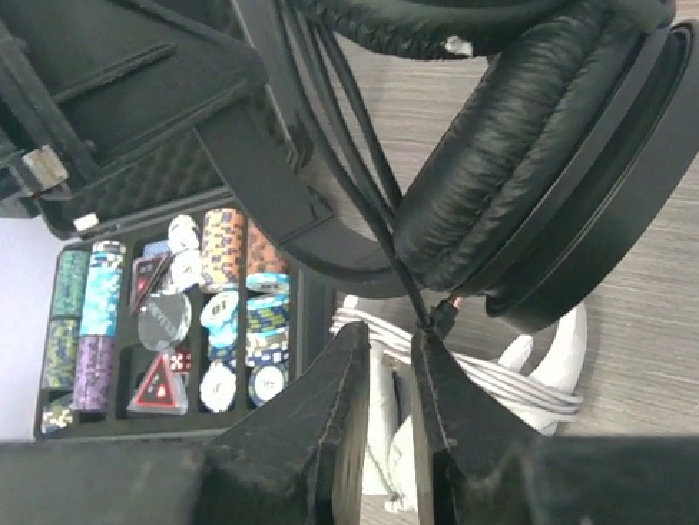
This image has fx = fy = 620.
* **lateral correction for the ear cups @ <573, 132>:** right
